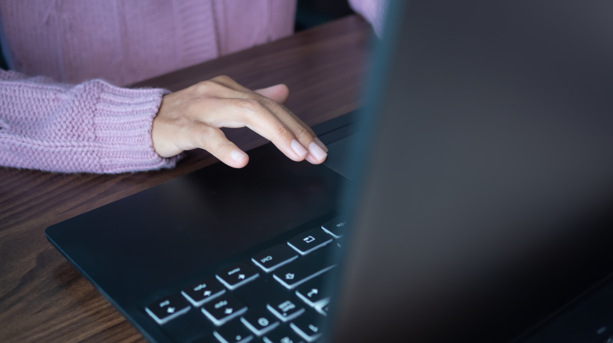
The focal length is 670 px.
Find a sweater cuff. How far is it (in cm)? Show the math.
Position in the image: (128, 129)
Edges: (119, 87), (137, 171)
Size in the image = √((137 - 119)² + (171 - 87)²) = 86 px
Actual size ≈ 9.0 cm
Distance = focal length · actual size / size in the image = 670 · 9.0 / 86 = 70.1 cm
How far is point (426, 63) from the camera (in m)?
0.306
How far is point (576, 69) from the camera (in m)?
0.357
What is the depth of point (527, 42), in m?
0.330
